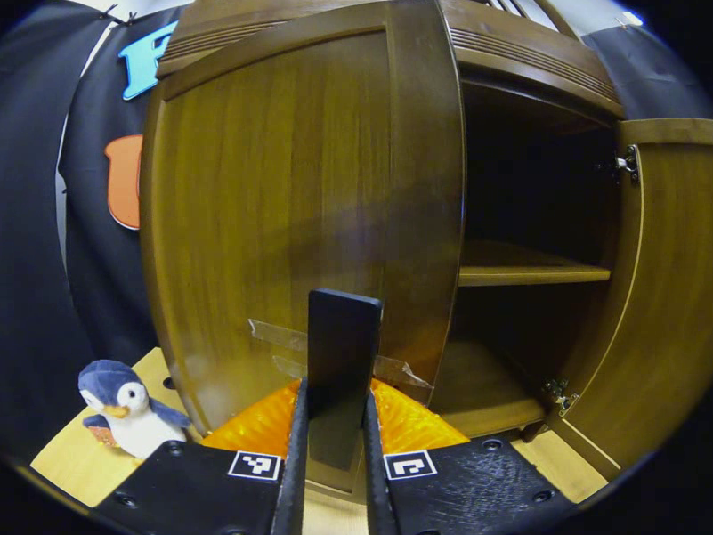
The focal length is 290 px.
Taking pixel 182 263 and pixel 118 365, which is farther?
pixel 118 365

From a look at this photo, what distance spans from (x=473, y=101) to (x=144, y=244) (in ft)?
1.248

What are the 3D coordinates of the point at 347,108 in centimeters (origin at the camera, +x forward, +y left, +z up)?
(13.3, 0.4, 9.9)

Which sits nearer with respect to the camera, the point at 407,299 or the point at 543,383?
the point at 407,299

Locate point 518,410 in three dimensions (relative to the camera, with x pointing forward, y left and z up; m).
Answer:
(0.346, -0.261, -0.261)

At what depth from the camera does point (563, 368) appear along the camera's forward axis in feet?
1.064

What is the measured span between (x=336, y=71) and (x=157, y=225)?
20.3cm

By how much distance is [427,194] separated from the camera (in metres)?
0.131

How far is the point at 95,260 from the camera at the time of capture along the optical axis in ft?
1.783

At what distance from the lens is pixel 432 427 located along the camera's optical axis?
8.9 centimetres

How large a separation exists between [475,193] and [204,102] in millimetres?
509

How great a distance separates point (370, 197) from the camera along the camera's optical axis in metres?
0.143

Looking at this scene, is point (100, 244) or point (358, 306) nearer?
point (358, 306)

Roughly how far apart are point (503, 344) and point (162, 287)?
1.974 feet

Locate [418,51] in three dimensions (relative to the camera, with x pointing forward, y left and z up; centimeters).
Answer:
(10.8, -3.7, 13.2)

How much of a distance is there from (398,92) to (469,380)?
0.507 m

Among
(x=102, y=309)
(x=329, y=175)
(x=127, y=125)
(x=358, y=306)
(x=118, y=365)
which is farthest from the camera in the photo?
(x=102, y=309)

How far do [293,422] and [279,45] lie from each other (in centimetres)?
24.3

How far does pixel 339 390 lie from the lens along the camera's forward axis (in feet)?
0.381

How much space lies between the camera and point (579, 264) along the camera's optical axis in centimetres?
27.4

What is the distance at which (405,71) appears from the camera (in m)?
0.116

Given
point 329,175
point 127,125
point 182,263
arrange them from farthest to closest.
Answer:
point 127,125 > point 182,263 > point 329,175

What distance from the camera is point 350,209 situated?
14.9 centimetres
